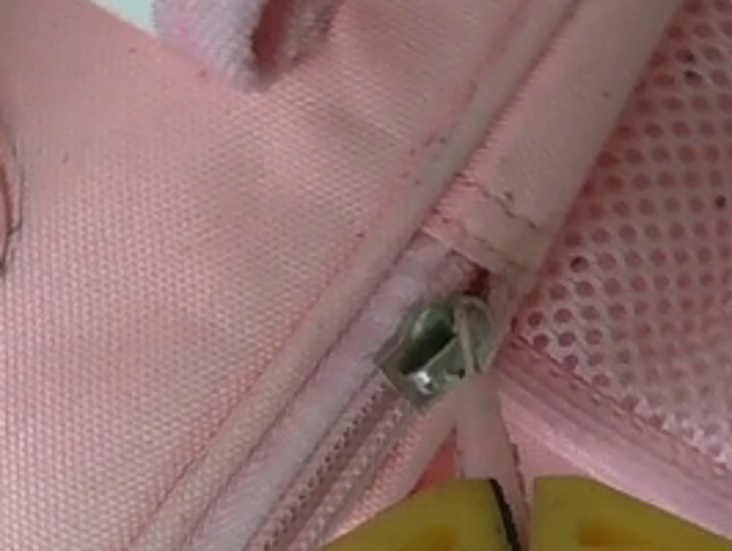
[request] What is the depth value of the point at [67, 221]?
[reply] ~12.6 cm
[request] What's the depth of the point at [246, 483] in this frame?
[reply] ~11.6 cm
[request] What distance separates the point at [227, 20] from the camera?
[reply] ~10.8 cm
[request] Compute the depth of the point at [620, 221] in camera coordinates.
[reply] ~11.0 cm
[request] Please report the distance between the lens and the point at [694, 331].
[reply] ~11.1 cm
